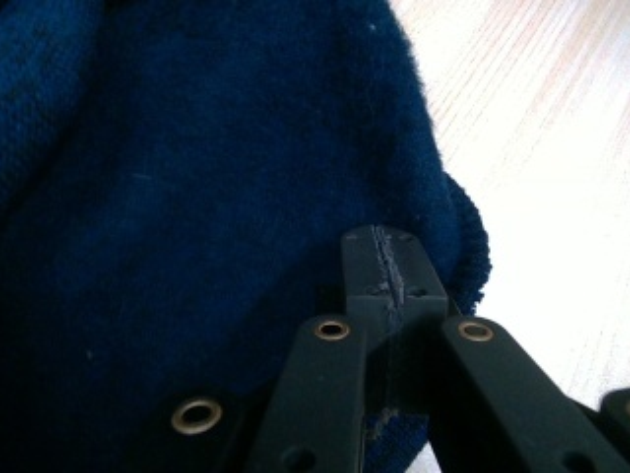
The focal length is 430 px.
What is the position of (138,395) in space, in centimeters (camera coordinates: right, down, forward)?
(-3.6, 3.2, 8.9)

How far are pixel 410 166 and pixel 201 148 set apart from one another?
49mm

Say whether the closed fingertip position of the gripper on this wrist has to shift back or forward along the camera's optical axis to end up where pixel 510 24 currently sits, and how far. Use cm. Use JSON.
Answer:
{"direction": "forward", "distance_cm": 3.5}

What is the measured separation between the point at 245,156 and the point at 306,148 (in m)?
0.015

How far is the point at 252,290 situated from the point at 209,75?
0.182 feet

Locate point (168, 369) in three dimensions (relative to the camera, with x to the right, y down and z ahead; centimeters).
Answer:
(-3.0, 2.8, 9.0)

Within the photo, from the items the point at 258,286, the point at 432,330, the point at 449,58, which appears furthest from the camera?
the point at 449,58

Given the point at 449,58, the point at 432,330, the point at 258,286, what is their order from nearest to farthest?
the point at 432,330
the point at 258,286
the point at 449,58

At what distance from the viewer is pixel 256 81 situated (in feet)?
0.366

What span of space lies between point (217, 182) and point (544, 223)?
9.6 centimetres

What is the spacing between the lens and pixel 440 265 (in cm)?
9.7

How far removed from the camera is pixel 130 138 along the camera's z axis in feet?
0.331

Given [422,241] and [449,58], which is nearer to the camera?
[422,241]

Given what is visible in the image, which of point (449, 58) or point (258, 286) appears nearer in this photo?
point (258, 286)

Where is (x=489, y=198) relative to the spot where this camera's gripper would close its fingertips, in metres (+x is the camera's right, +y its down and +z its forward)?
(0.037, -0.019, 0.014)

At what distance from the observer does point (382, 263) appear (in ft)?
0.283

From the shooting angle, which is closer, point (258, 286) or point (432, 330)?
point (432, 330)

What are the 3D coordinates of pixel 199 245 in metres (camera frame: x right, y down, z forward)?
(-0.025, 0.002, 0.097)

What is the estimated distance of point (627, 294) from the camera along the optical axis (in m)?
0.122

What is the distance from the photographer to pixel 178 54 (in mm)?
110

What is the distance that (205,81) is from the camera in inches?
4.26

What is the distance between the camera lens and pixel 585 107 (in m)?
0.141

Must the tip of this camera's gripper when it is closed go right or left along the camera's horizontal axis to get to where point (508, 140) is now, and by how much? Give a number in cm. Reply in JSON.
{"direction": "right", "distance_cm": 4.6}

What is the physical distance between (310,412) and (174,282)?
51 millimetres

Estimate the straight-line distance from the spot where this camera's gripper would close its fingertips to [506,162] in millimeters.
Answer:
57

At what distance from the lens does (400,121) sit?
103mm

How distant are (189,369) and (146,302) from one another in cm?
1.7
